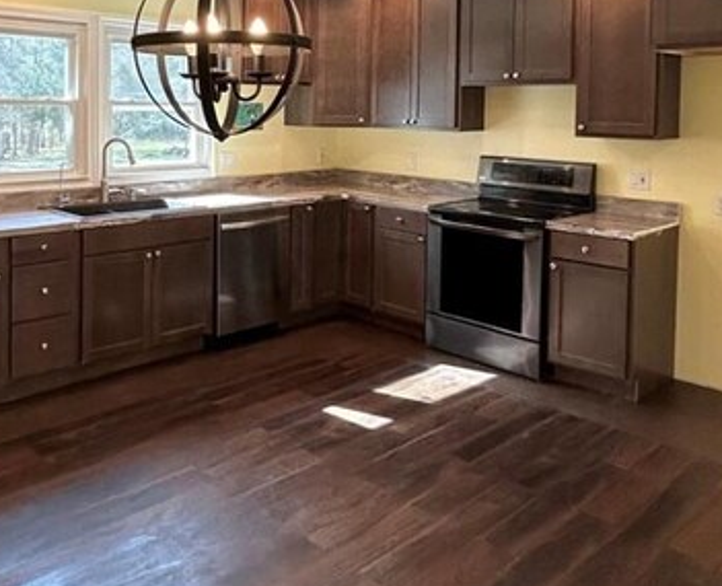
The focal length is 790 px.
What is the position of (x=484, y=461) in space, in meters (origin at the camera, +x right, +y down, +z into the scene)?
(0.53, 0.74, 3.72)

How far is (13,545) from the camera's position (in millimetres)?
2789

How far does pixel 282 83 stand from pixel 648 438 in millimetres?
2868

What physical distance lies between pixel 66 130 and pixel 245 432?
2249 millimetres

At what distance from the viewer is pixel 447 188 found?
5.87m

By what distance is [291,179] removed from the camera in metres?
6.19

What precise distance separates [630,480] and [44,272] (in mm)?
2986

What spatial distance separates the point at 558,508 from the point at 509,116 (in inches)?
116

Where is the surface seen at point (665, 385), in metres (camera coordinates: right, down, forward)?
(1.72, 0.51, 4.86)

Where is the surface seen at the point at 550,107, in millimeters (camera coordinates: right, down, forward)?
(1217, -1216, 5233)

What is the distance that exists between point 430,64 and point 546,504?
10.4 feet

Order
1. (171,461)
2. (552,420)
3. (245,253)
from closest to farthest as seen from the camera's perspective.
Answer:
(171,461) → (552,420) → (245,253)

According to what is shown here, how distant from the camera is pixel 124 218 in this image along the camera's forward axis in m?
4.40

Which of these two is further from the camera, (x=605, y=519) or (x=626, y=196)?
(x=626, y=196)

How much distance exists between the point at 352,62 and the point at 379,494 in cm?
348

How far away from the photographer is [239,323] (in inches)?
203

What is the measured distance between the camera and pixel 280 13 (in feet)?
17.5

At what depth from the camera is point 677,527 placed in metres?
3.26

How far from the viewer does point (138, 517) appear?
3.04 meters

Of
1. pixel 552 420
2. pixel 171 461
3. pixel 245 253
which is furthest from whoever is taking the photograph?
pixel 245 253

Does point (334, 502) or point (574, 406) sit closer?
point (334, 502)

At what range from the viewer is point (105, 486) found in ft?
10.7

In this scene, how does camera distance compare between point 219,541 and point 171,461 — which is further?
point 171,461
